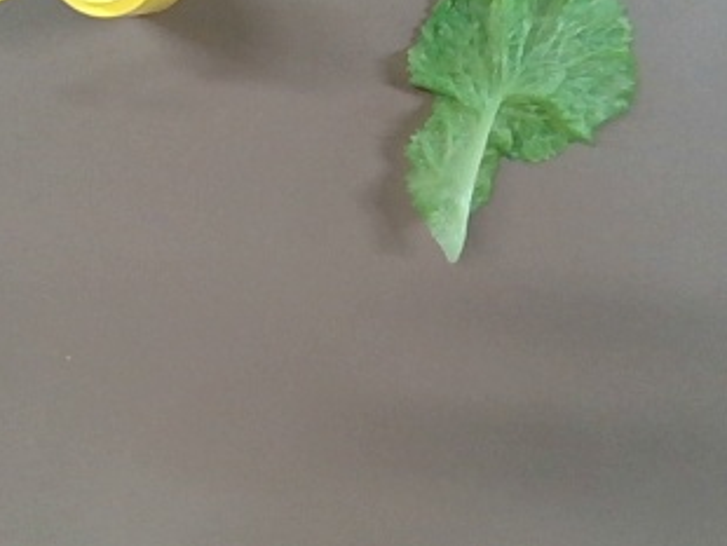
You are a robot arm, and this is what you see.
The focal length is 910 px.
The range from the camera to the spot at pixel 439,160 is 0.498 metres.
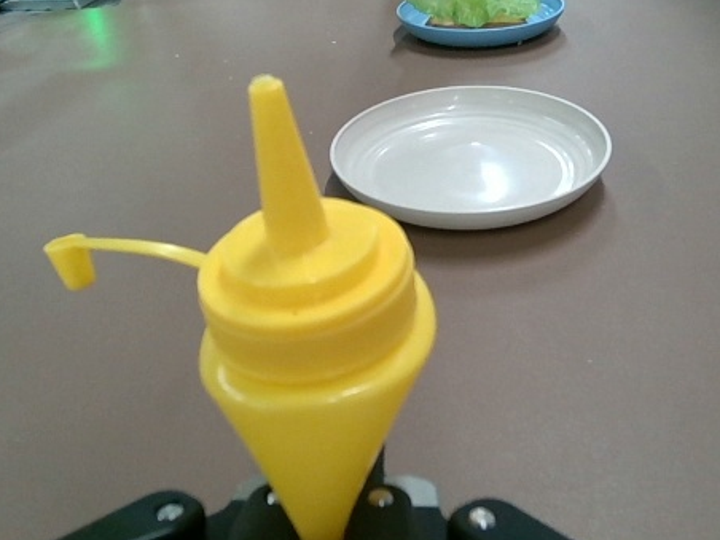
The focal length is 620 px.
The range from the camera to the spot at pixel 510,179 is 0.426 metres.
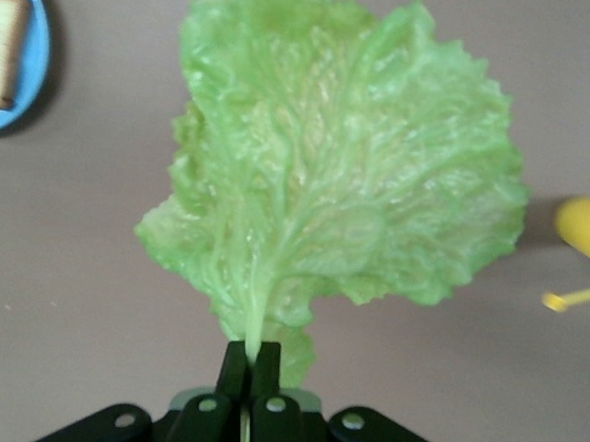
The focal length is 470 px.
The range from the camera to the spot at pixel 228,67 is 0.133 metres.
